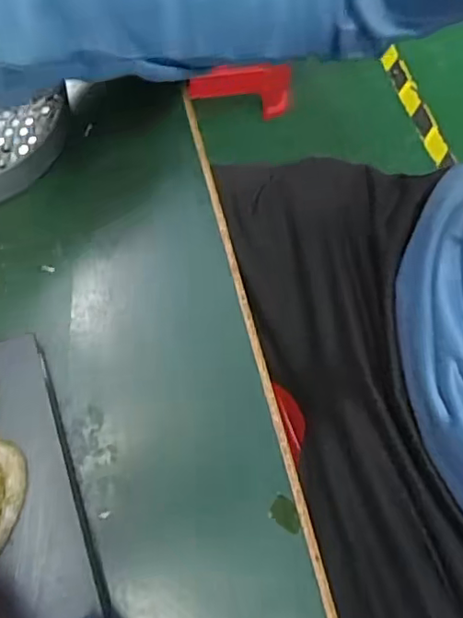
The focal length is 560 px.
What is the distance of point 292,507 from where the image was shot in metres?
0.23

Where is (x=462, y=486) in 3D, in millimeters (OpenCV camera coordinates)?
(136, 104, 379)

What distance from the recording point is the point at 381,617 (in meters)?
0.39

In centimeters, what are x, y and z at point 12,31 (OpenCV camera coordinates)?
(-7.7, -9.8, 18.0)

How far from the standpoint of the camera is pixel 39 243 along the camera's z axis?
0.930ft

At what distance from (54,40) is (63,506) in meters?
0.17

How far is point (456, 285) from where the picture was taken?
1.254 ft

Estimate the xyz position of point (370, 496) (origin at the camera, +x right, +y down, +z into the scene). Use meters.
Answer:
(0.093, 0.127, 0.429)

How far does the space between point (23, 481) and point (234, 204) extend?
1.158 ft

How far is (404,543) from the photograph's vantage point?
0.41 m

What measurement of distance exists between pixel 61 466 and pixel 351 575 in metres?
0.26

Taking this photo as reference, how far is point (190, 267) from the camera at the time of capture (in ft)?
1.55

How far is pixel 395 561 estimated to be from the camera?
1.335ft

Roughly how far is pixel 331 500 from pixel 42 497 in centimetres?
26.8

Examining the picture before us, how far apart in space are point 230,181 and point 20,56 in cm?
33.0

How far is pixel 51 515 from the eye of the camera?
20.2cm

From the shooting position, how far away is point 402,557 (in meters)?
0.41
